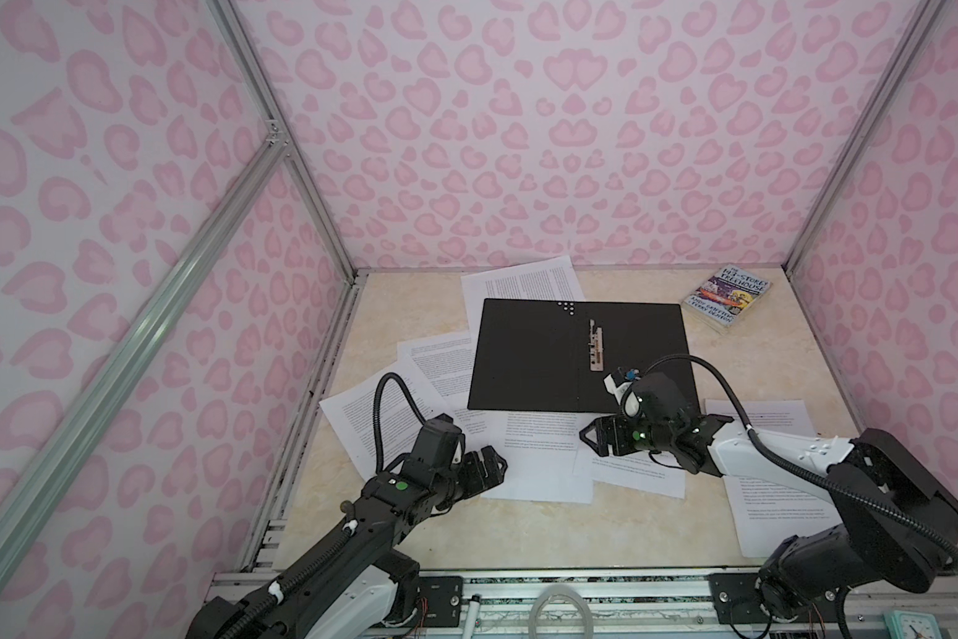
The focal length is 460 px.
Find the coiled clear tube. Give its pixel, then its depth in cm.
(555, 589), 78.5 cm
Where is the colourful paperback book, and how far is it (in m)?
(727, 294), 1.147 m
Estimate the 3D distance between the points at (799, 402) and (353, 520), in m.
0.879
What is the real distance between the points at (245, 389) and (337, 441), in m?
0.194
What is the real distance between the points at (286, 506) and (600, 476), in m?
0.593
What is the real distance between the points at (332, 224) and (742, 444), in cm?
103.0
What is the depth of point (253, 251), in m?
0.894
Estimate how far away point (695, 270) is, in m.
1.239
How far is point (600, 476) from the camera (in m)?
0.885
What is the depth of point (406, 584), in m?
0.654
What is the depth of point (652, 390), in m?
0.699
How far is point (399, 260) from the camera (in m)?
1.245
